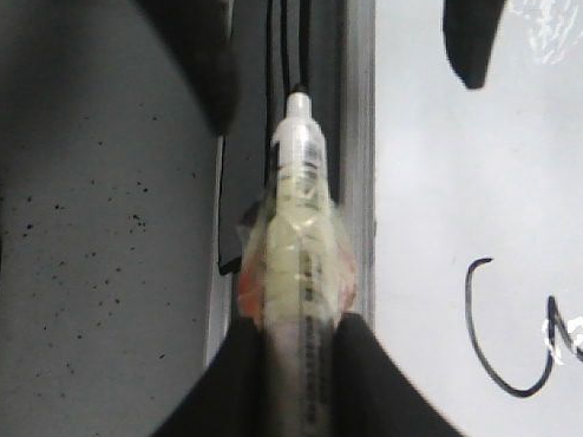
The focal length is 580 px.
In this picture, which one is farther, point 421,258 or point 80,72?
point 80,72

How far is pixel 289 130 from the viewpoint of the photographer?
149 mm

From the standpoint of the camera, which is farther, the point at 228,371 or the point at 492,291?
the point at 492,291

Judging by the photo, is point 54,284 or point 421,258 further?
point 54,284

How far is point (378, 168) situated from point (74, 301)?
2.736 ft

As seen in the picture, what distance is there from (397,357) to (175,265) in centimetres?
83.9

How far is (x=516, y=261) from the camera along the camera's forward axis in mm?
276

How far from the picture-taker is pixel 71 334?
3.301 ft

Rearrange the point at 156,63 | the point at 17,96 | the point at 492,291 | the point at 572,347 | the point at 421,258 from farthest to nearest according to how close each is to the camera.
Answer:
the point at 156,63, the point at 17,96, the point at 421,258, the point at 492,291, the point at 572,347

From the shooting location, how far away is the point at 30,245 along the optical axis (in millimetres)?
1023

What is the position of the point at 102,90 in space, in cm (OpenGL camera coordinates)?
(-36.6, 24.8, -112.2)

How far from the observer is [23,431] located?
960 mm

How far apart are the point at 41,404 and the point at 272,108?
710 mm

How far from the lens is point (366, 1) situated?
1.131 ft

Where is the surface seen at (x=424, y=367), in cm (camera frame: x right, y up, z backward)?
(6.6, -7.4, -29.0)

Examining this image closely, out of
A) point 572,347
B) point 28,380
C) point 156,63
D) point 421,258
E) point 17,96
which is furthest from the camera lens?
point 156,63

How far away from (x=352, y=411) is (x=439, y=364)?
212mm

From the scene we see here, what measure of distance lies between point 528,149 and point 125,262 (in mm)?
893

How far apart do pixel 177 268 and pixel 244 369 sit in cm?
102.4

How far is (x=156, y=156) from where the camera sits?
1.127 meters

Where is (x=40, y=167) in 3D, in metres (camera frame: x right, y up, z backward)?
(-0.452, 0.093, -1.055)

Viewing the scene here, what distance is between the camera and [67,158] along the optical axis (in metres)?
1.074

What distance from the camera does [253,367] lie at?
3.72 inches
